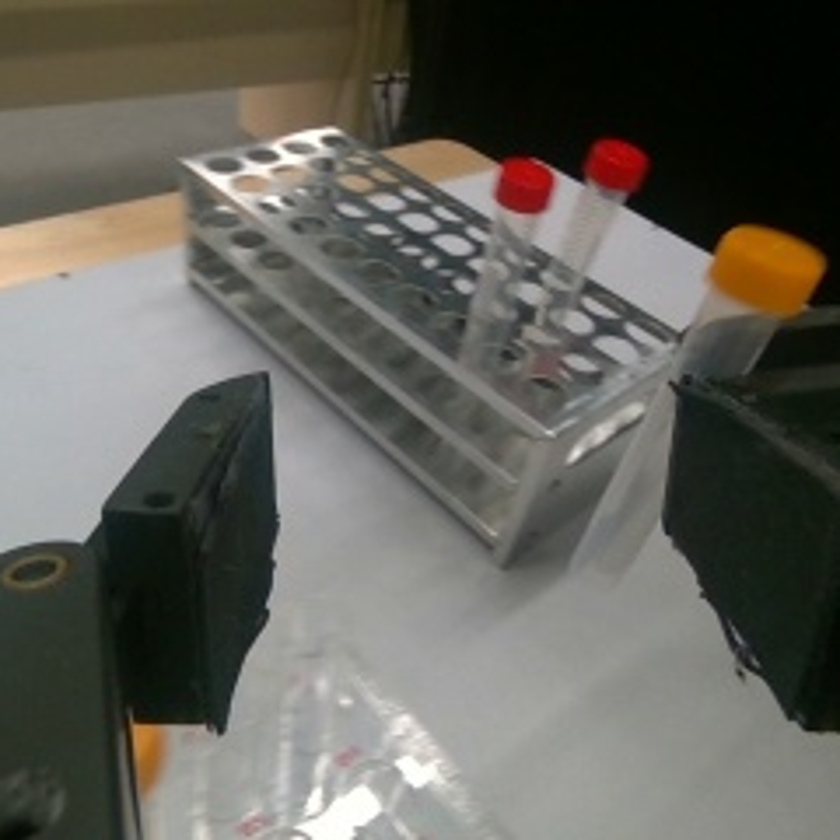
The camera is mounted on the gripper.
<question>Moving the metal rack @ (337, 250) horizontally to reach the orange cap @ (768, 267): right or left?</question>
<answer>Right</answer>
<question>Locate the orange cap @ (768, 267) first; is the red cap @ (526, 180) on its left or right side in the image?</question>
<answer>Left</answer>
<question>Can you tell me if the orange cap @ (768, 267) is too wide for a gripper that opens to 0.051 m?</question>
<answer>Nope</answer>
